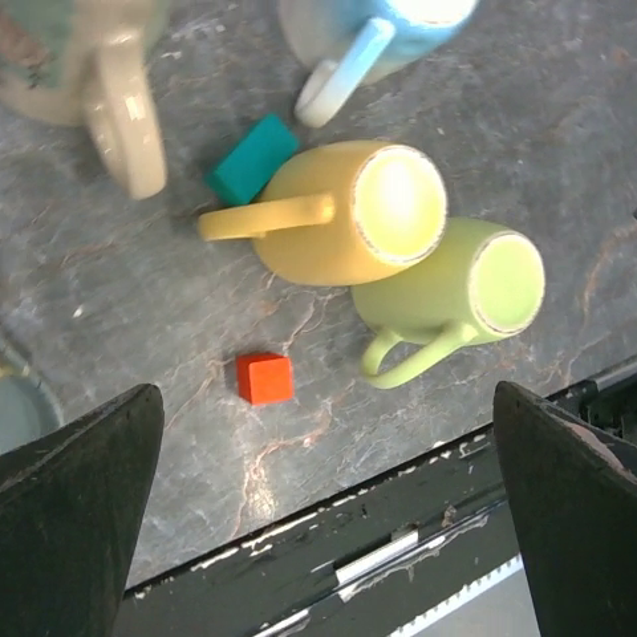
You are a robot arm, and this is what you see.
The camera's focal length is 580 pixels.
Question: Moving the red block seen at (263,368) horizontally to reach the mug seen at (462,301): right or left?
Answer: right

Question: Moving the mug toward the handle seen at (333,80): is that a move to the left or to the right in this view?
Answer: left

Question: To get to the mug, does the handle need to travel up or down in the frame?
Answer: down

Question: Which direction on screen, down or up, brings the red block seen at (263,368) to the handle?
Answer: up

